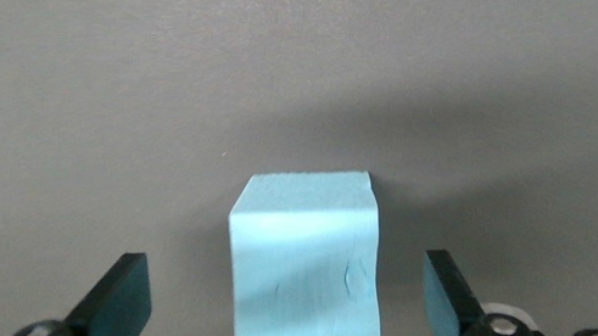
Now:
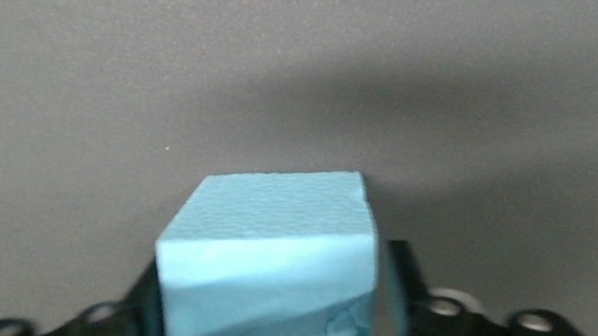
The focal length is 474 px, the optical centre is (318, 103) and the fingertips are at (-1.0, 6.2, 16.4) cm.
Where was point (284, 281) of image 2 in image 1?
[316, 242]
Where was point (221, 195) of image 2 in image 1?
[266, 187]
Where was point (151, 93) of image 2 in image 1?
[212, 112]
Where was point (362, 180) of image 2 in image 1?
[370, 177]
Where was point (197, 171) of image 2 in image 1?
[246, 171]
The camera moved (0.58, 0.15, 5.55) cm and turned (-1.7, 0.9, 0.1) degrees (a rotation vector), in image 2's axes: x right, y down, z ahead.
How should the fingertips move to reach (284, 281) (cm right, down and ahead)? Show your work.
In image 1: (316, 242)
Lens distortion: small
Corrected for the turn = (316, 242) rotated by (1.7, -0.9, -0.1) degrees = (309, 227)
Parallax in y = 227 - 281 = -54 px
Pixels from centre = 227 - 103 = 124 px
Depth = (focal length * move down - pixels from centre * move ahead) / parallax = (474 * 0.15 - 124 * 5.55) / (-54) = (71.1 - 688.2) / (-54) = -617.1 / (-54) = 11.4 cm
Right of the camera = (x - centre x) * depth / focal length = (284 - 318) * 11.4 / 474 = -0.8 cm
Down from the camera = (y - centre y) * depth / focal length = (281 - 103) * 11.4 / 474 = 4.3 cm
Offset = (right, down, depth) - fingertips = (-0.8, 4.3, 11.4) - (-1.0, 6.2, 16.4) = (0.2, -1.9, -5.0) cm
Between the fingers? no
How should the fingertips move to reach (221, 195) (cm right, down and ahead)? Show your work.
In image 1: (266, 187)
Lens distortion: small
Corrected for the turn = (266, 187) rotated by (1.7, -0.9, -0.1) degrees = (259, 173)
Parallax in x = 259 - 221 = 38 px
Pixels from centre = 259 - 318 = -59 px
Depth = (focal length * move right - pixels from centre * move ahead) / parallax = (474 * 0.58 - (-59) * 5.55) / 38 = (274.92 - (-327.45)) / 38 = 602.37 / 38 = 15.9 cm
Right of the camera = (x - centre x) * depth / focal length = (221 - 318) * 15.9 / 474 = -3.3 cm
Down from the camera = (y - centre y) * depth / focal length = (195 - 103) * 15.9 / 474 = 3.1 cm
Offset = (right, down, depth) - fingertips = (-3.3, 3.1, 15.9) - (-1.0, 6.2, 16.4) = (-2.3, -3.1, -0.5) cm
Between the fingers? no
